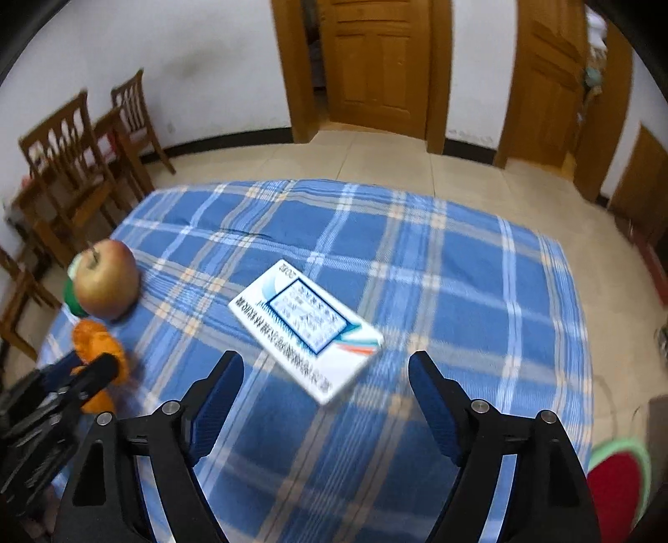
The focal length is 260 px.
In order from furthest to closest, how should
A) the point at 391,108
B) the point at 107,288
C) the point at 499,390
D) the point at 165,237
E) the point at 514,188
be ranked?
the point at 391,108 > the point at 514,188 > the point at 165,237 > the point at 107,288 > the point at 499,390

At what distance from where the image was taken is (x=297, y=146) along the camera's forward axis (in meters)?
1.543

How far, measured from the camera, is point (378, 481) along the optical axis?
0.103 meters

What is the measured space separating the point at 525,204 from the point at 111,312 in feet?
5.361

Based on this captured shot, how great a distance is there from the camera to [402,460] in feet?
0.356

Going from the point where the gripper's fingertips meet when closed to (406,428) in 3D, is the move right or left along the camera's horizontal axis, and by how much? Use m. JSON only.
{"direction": "right", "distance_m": 0.040}

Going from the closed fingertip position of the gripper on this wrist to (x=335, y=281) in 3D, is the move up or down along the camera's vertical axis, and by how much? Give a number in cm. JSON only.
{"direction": "up", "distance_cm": 4.0}

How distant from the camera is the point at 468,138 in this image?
1.220m

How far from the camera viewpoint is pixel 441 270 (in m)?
0.172

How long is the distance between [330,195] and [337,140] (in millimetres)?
1603

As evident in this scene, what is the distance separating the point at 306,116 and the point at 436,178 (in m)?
0.963

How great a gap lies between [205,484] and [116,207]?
6.269 feet

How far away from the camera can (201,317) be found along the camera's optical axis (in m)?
0.170

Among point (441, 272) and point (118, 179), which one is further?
point (118, 179)

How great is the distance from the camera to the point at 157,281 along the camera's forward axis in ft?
0.643

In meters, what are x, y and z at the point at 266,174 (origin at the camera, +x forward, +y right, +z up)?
(1.368, -0.361, 0.645)

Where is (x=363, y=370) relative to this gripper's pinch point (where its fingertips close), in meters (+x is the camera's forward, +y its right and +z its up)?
(0.011, 0.019, -0.012)

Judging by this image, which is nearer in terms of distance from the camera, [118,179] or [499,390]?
[499,390]

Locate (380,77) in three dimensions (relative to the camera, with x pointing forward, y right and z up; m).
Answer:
(1.284, 0.352, 1.395)

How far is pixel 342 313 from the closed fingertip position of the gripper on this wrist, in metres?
0.025

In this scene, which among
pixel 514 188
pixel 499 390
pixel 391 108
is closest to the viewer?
pixel 499 390

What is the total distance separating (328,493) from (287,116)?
5.963ft

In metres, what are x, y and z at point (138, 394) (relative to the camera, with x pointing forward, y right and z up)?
(0.137, -0.137, -0.078)

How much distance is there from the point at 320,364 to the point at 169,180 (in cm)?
205.1

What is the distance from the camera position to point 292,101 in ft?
4.379

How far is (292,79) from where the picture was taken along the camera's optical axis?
3.941ft

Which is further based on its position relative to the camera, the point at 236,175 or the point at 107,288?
the point at 236,175
